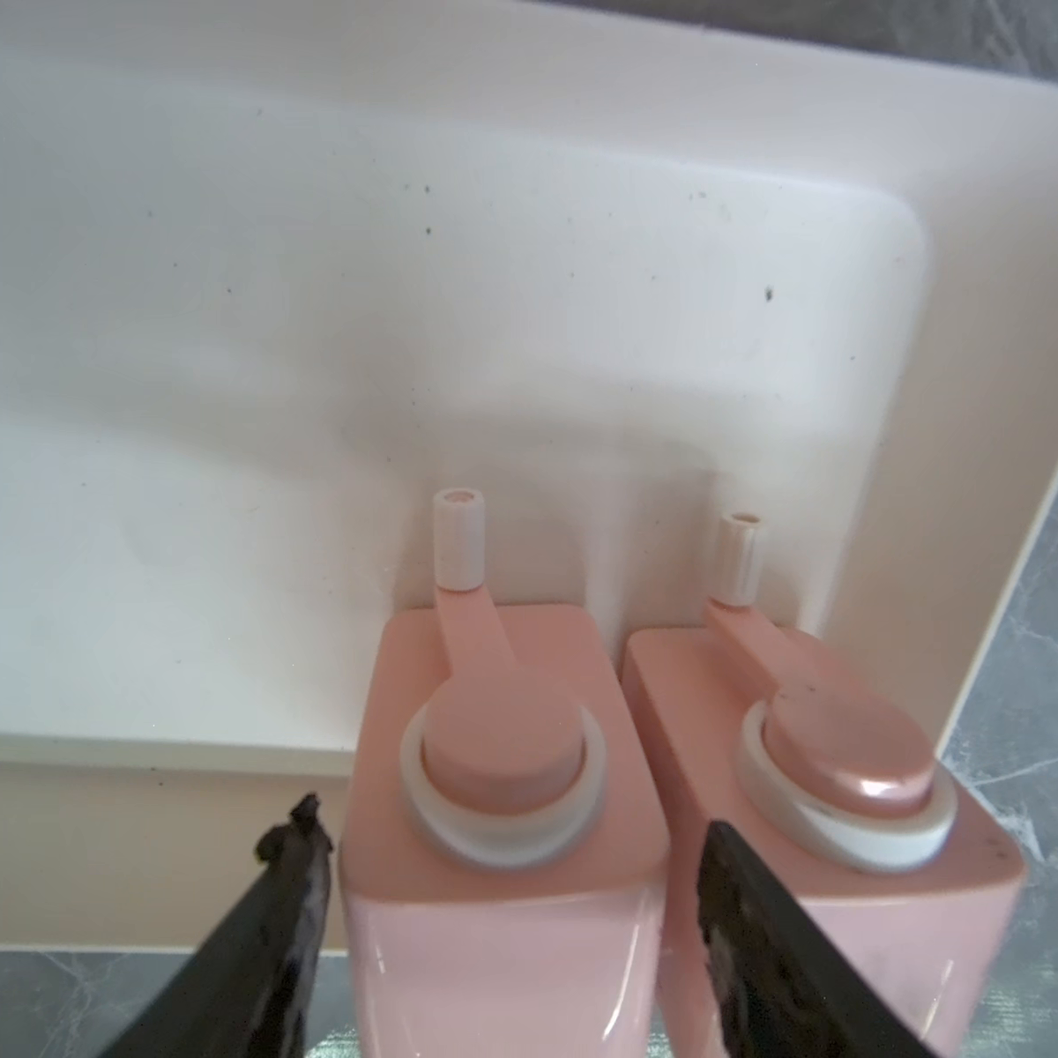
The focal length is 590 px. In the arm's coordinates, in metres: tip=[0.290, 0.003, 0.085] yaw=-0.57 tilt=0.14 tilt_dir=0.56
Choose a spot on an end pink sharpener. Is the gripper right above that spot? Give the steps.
End pink sharpener: pixel (506, 831)
Spot straight below the gripper: (522, 855)
Offset right in the image ≈ -0.003 m
Offset up in the image ≈ 0.009 m
Image right, in the arm's axes = (cos(yaw), sin(yaw)) = (cos(-0.57), sin(-0.57)) = (0.842, -0.540)
Image up, in the arm's axes = (-sin(yaw), cos(yaw)) = (0.540, 0.842)
Move = offset right * image right + offset up * image up = -0.003 * (0.842, -0.540) + 0.009 * (0.540, 0.842) = (0.002, 0.009) m
Goal = tip + move = (0.290, 0.003) + (0.002, 0.009) = (0.292, 0.012) m
Length of the move = sqrt(0.002^2 + 0.009^2) = 0.009 m
Lined up (within 0.02 m)? 0.009 < 0.02, so yes
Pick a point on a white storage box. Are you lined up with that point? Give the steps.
White storage box: pixel (142, 284)
Spot straight below the gripper: (522, 855)
Offset right in the image ≈ -0.078 m
Offset up in the image ≈ 0.082 m
Image right, in the arm's axes = (cos(yaw), sin(yaw)) = (cos(-0.57), sin(-0.57)) = (0.842, -0.540)
Image up, in the arm's axes = (-sin(yaw), cos(yaw)) = (0.540, 0.842)
Move = offset right * image right + offset up * image up = -0.078 * (0.842, -0.540) + 0.082 * (0.540, 0.842) = (-0.021, 0.111) m
Goal = tip + move = (0.290, 0.003) + (-0.021, 0.111) = (0.269, 0.114) m
Length of the move = sqrt((-0.021)^2 + 0.111^2) = 0.113 m
Lined up (within 0.02 m)? 0.113 >= 0.02, so no
